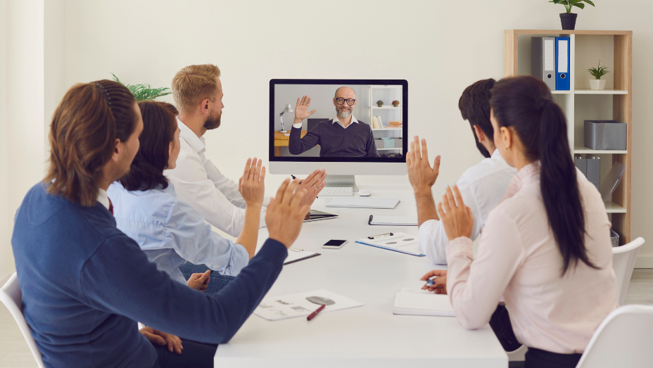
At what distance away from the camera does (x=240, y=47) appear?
3893 millimetres

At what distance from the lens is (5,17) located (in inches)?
134

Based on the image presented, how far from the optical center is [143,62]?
12.8ft

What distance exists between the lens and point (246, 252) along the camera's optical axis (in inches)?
61.0

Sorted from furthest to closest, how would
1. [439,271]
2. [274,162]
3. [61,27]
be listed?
[61,27]
[274,162]
[439,271]

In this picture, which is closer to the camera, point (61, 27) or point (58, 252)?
point (58, 252)

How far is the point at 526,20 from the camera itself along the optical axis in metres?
3.84

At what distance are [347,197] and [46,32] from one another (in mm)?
2418

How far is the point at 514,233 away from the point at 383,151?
1714 mm

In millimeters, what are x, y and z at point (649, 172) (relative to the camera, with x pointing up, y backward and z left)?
(83, -3936, -2384)

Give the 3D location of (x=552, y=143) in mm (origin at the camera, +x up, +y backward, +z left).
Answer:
(80, -1047, -442)

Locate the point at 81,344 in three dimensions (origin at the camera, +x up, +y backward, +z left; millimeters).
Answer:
(-294, -979, 450)

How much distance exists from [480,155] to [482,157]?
66 millimetres

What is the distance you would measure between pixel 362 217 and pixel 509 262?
1.34 m

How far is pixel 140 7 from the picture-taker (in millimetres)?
3859

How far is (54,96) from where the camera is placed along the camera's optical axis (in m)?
3.71

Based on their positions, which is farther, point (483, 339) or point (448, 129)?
point (448, 129)

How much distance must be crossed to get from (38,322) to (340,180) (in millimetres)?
2065

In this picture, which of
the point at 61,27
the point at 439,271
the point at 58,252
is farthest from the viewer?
the point at 61,27

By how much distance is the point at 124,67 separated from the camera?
3902 mm

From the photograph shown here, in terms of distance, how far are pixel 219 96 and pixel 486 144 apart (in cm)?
126

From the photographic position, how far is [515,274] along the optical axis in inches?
41.9

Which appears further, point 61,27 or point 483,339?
point 61,27
